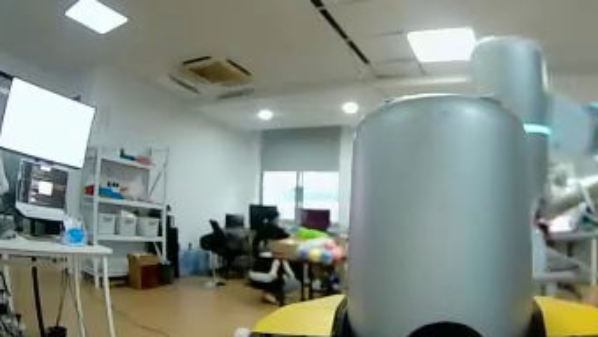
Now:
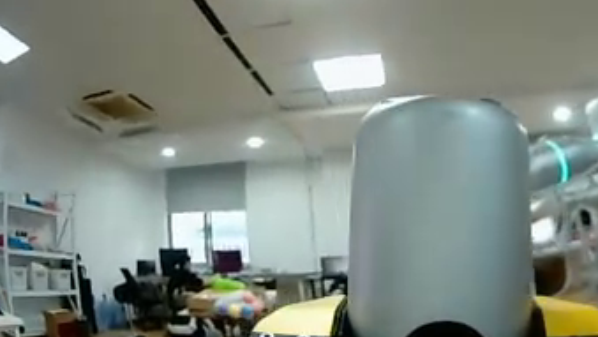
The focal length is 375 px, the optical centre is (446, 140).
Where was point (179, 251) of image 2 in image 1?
[268, 207]
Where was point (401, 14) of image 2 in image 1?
out of view
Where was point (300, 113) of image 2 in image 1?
[395, 82]
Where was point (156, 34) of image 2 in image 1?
[254, 7]
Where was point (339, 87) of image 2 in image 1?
[432, 58]
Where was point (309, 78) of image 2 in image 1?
[403, 49]
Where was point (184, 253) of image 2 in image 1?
[273, 209]
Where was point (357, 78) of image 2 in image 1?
[449, 51]
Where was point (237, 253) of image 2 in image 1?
[326, 212]
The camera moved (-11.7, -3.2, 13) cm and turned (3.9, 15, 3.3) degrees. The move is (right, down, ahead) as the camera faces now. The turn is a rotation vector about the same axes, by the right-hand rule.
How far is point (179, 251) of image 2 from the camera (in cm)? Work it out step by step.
Match in image 1: (268, 207)
Lens distortion: too large to triangulate
Estimated depth ≈ 401.6 cm
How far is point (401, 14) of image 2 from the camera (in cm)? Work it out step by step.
Match in image 1: out of view, so can't triangulate
Estimated depth ≈ 260.0 cm
